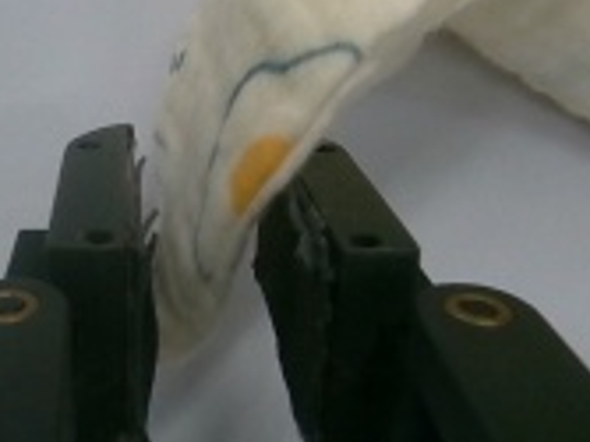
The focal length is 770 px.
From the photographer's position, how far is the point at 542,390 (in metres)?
0.068

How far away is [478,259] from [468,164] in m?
0.018

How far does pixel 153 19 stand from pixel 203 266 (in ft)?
0.207

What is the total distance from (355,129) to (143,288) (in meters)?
0.072

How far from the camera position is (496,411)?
0.211 feet

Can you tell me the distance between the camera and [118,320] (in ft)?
0.256

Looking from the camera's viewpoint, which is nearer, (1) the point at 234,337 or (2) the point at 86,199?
(2) the point at 86,199

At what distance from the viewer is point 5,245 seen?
0.117 m

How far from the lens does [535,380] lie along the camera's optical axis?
2.72 inches

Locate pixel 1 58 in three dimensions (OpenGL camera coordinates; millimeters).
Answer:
(-51, 29, -127)

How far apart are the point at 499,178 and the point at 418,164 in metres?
0.016

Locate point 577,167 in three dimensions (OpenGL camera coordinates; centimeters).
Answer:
(5.2, 1.0, -15.8)

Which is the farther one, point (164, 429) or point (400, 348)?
point (164, 429)

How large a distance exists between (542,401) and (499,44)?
9.1 cm

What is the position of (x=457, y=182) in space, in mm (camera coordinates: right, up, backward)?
(29, 7, -148)

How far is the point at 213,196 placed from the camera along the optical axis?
3.65 inches

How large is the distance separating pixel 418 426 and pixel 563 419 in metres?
0.016

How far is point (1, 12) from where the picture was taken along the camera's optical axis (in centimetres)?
13.0

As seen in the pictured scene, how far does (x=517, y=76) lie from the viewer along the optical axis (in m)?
0.157

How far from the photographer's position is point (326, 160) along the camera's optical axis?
0.100 m
